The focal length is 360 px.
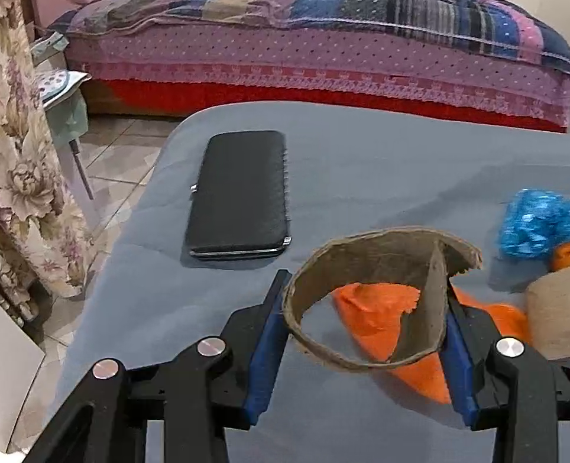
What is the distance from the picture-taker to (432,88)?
104.2 cm

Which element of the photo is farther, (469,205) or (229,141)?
(229,141)

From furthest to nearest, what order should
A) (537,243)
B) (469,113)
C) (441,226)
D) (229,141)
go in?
(469,113) → (229,141) → (441,226) → (537,243)

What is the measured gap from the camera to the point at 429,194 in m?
0.30

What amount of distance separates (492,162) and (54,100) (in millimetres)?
878

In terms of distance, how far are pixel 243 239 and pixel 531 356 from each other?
22.4 cm

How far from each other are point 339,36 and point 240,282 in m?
1.01

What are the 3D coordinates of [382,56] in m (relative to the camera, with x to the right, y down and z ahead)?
(0.291, -0.547, 1.021)

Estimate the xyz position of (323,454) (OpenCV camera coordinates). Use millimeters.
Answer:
(15, 122, 172)

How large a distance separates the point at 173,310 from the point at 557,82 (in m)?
1.25

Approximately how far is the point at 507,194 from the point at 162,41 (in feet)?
4.15

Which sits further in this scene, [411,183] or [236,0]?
[236,0]

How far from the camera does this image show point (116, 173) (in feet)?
4.08

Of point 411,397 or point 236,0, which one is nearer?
point 411,397

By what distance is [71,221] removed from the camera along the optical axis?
2.472ft

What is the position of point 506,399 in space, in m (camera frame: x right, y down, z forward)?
(0.043, 0.037, 0.060)

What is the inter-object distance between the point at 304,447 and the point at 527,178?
0.32 metres

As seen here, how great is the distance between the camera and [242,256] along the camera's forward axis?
0.886 ft

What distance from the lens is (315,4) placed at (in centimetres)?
101.7

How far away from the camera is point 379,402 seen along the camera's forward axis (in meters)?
0.19

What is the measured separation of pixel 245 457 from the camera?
173 millimetres

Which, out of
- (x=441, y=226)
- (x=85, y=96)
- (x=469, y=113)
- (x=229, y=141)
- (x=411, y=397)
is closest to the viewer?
(x=411, y=397)

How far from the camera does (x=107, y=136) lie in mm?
1445
